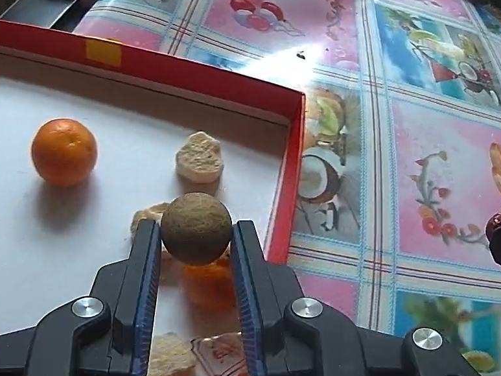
In image coordinates where y increases downward, which object has the bigger y value: the round brown fruit at pixel 196,229 or the orange at pixel 64,152?
A. the round brown fruit
B. the orange

A

Would panning the wrist camera slightly right bring the orange at pixel 64,152 nearer the image centre?
A. no
B. yes

A

Counting pixel columns from the left edge, does the round brown fruit at pixel 196,229 sit in a lower-numbered column than the orange at pixel 64,152?
A. no
B. yes

A

If the orange at pixel 64,152 and the round brown fruit at pixel 196,229 were slid sideways until both sat on one line of sight from the camera, which would block the view of the other, the round brown fruit at pixel 196,229 or the orange at pixel 64,152?
A. the orange
B. the round brown fruit

B

